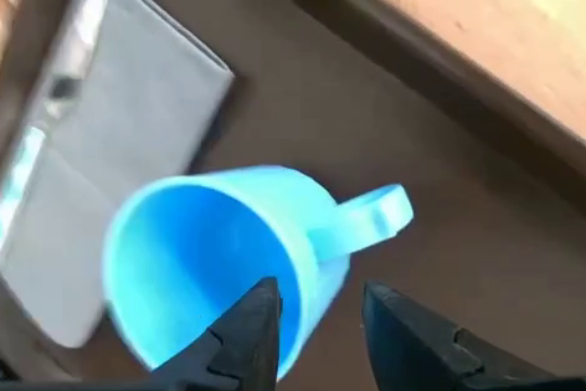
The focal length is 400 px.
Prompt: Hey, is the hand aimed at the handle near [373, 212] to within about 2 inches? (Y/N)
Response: Y

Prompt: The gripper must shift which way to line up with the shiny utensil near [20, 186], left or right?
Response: left

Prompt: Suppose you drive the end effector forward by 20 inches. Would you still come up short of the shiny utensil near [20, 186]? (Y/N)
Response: N

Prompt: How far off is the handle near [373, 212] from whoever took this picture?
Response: 5.4 inches

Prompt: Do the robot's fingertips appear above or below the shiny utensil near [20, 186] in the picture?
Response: below

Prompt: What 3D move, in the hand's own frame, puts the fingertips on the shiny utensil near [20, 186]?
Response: left 8.0 inches, down 0.8 inches and forward 7.2 inches

